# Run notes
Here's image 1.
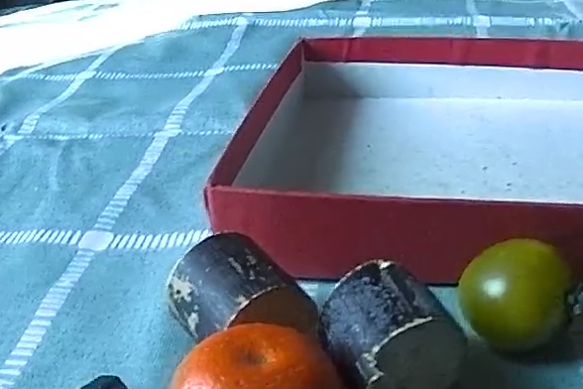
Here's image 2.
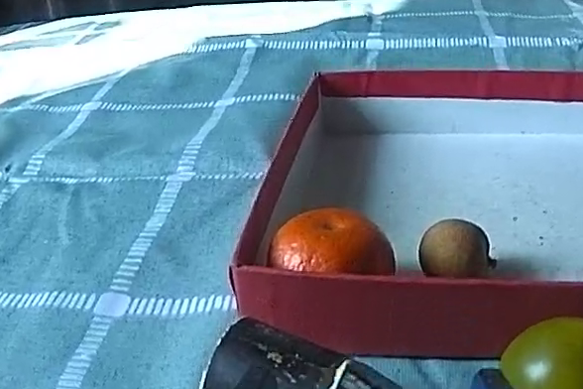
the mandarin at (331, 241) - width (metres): 0.039
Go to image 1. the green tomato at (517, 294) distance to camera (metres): 0.208
